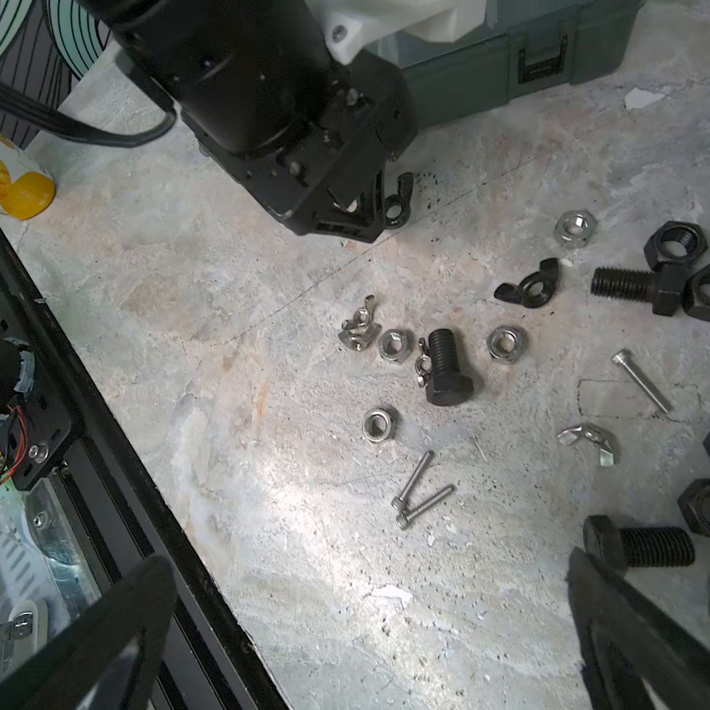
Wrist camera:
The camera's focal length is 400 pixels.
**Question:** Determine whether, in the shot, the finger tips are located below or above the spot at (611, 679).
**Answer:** The finger tips appear above the spot at (611, 679) in the shot.

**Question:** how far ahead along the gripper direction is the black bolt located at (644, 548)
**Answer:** Looking down the gripper's axis, the fingertips are behind the black bolt located at (644, 548) by 63 mm.

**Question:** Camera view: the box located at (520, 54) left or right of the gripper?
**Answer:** Compared with the jaws, the box located at (520, 54) is off to the right.

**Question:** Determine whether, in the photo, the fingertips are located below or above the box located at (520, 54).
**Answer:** In the photo, the fingertips are below the box located at (520, 54).

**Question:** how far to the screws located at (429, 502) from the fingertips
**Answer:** The distance from the fingertips to the screws located at (429, 502) is 139 mm.

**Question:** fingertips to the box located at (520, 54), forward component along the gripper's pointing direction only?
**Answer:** The forward distance from the fingertips along the approach axis to the box located at (520, 54) is 233 mm.

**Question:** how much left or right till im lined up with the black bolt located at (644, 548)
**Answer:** Compared with the fingertips, the black bolt located at (644, 548) sits off to the side by 129 mm to the right.

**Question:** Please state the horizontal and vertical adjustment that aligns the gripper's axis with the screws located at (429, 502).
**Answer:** In the end effector's frame, pointing the fingers straight at the screws located at (429, 502) calls for a shift of 39 mm to the right and 84 mm down.

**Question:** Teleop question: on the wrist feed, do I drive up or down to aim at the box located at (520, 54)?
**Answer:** For pointing at the box located at (520, 54), the required shift in the wrist image is up.

